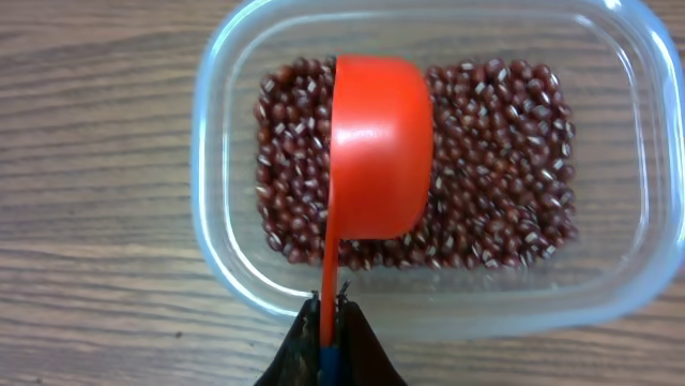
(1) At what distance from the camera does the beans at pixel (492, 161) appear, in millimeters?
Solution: Approximately 160 millimeters.
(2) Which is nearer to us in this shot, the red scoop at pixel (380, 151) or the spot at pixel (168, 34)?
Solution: It's the red scoop at pixel (380, 151).
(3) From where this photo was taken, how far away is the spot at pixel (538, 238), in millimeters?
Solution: Somewhere near 144 millimeters.
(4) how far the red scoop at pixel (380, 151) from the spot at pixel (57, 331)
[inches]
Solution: Roughly 7.9 inches in a straight line.
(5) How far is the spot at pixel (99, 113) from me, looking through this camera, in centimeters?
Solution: Looks like 19.1 centimeters.
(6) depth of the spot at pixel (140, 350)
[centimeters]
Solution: Its depth is about 17.9 centimeters.
